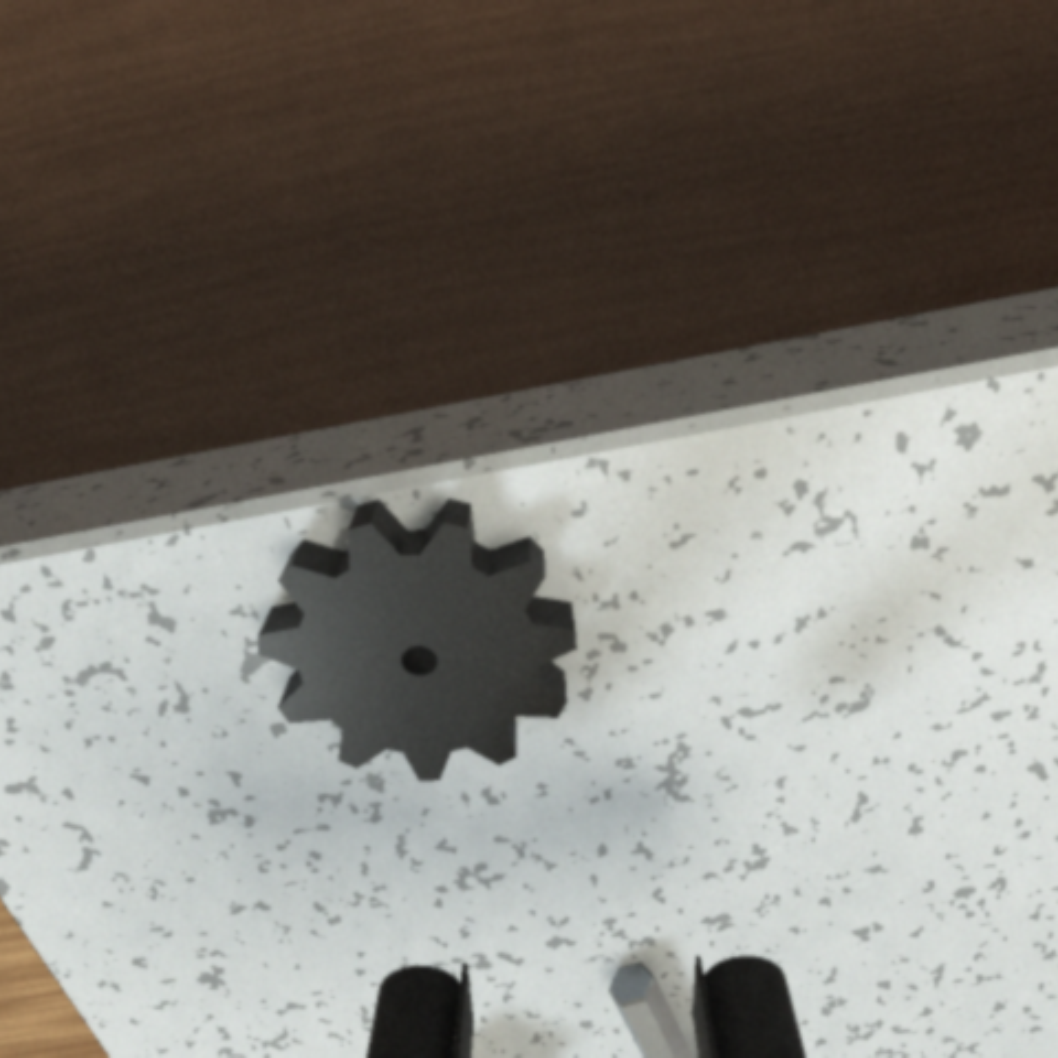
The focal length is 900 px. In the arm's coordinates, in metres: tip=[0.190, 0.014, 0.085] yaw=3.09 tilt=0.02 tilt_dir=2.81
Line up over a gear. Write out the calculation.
Gear: at (419, 607)
Going straight down, the gripper lands at: (571, 809)
Offset right in the picture ≈ -0.021 m
Offset up in the picture ≈ 0.048 m
Picture right, in the arm's axes = (cos(yaw), sin(yaw)) = (cos(3.09), sin(3.09)) = (-0.999, 0.052)
Picture up, in the arm's axes = (-sin(yaw), cos(yaw)) = (-0.052, -0.999)
Move = offset right * picture right + offset up * picture up = -0.021 * (-0.999, 0.052) + 0.048 * (-0.052, -0.999) = (0.018, -0.049) m
New position = tip + move = (0.190, 0.014) + (0.018, -0.049) = (0.208, -0.035) m
Length of the move = sqrt(0.018^2 + (-0.049)^2) = 0.052 m
Lined up to begin with (within 0.02 m)? 0.052 >= 0.02, so no
